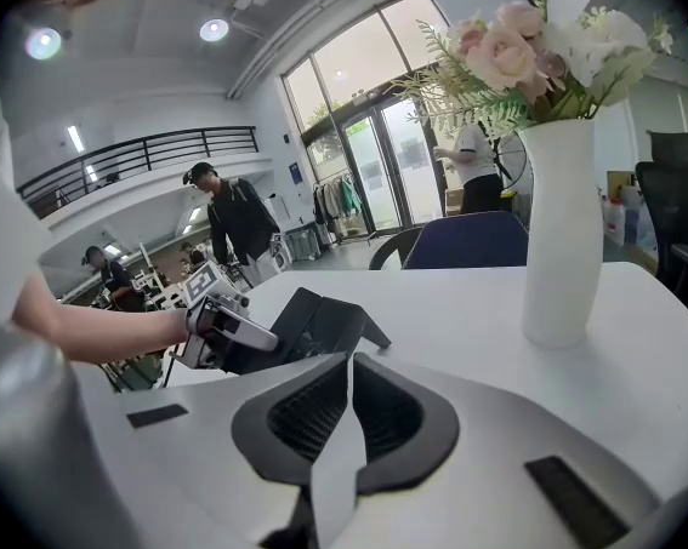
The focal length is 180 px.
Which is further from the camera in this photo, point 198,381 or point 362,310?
point 198,381

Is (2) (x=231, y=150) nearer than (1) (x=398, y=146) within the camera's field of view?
No

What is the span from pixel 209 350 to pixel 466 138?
1.714 meters

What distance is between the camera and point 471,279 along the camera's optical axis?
0.327 metres

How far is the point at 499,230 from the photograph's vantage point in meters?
0.401

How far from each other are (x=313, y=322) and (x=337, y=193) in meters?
3.377

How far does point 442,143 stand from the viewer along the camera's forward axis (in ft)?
7.496

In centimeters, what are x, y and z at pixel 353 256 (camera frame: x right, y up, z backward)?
(17.1, 32.3, -322.1)

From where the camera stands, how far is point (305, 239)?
3.828 meters

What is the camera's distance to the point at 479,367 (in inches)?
6.77

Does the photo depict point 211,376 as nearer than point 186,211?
Yes

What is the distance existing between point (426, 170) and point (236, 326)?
3402mm

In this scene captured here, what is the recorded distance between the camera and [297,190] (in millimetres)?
3936

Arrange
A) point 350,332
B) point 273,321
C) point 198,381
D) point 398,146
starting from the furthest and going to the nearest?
1. point 398,146
2. point 273,321
3. point 198,381
4. point 350,332

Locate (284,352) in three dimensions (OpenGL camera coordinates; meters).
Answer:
(-0.075, -0.098, -0.218)

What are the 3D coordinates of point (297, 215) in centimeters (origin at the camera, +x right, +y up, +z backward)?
(-113.0, 144.0, -427.5)

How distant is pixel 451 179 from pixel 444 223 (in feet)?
9.227

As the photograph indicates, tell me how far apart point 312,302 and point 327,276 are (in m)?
0.363

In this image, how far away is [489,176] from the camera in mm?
1056

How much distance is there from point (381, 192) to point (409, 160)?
788mm

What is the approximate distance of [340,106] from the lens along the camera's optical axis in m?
2.765

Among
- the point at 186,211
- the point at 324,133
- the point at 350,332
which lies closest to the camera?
the point at 350,332

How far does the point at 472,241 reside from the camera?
0.447 meters
